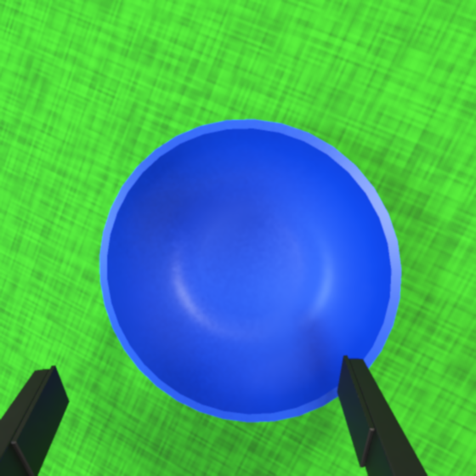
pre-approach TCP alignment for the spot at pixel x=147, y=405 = Left 3.1 cm / down 6.7 cm.
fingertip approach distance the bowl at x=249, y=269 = 5.5 cm.
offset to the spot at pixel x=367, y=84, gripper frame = Right 6.2 cm / up 6.7 cm / forward 8.0 cm.
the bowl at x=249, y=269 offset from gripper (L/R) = Right 1.6 cm.
